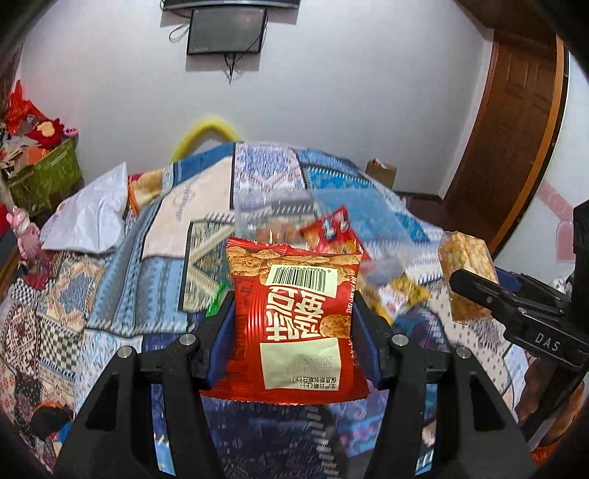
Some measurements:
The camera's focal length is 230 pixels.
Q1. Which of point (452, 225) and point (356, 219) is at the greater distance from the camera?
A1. point (452, 225)

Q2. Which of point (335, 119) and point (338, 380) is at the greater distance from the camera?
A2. point (335, 119)

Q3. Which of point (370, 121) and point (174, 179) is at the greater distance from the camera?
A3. point (370, 121)

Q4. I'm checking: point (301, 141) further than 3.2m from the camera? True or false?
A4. false

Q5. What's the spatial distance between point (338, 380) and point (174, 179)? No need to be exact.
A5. roughly 0.7m

